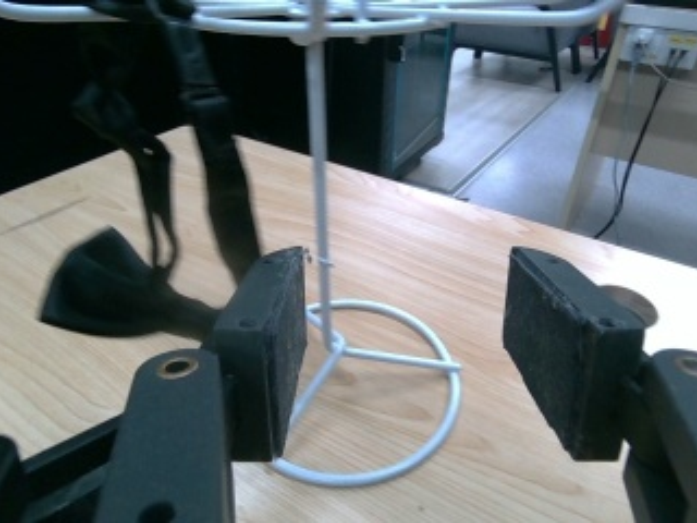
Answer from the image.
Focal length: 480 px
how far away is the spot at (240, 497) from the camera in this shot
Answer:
23.2 cm
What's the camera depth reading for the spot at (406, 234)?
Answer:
42.2 cm
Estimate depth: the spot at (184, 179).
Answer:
50.5 cm
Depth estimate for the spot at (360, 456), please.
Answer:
24.8 cm
